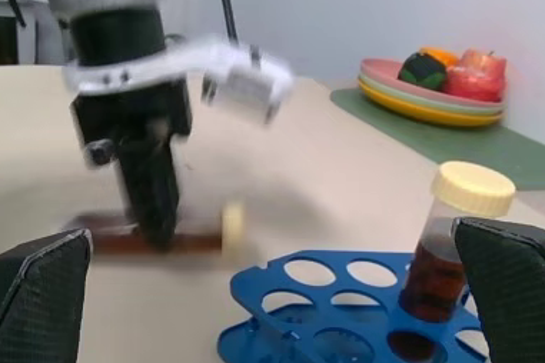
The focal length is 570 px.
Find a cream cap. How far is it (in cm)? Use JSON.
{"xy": [469, 187], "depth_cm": 22.5}
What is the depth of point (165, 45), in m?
0.294
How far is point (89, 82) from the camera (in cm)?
27.8
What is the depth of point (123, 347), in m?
0.278
